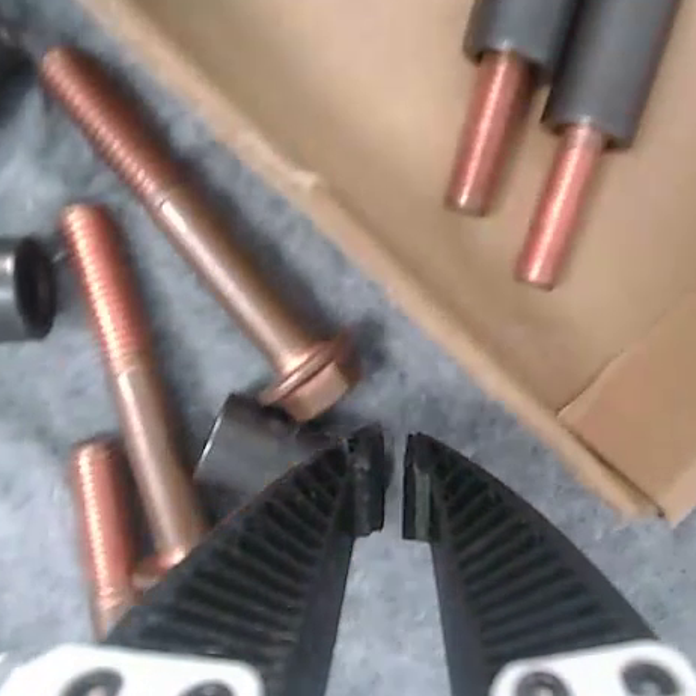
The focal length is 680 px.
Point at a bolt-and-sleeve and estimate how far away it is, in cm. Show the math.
Location: (520, 17)
Edges: (473, 7), (568, 28)
Size in pixels = sqrt((568 - 473)**2 + (28 - 7)**2) = 97 px
True size ~ 1.8 cm
Distance = focal length * true size / size in pixels = 680 * 1.8 / 97 = 12.6 cm
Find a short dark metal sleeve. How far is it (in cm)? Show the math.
Location: (624, 20)
Edges: (573, 38), (657, 66)
Size in pixels = sqrt((657 - 573)**2 + (66 - 38)**2) = 89 px
True size ~ 1.7 cm
Distance = focal length * true size / size in pixels = 680 * 1.7 / 89 = 13.0 cm
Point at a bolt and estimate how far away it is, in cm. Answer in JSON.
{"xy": [172, 512], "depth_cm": 12.8}
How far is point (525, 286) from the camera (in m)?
0.144
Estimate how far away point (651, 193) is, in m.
0.147
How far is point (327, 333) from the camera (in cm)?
14.0
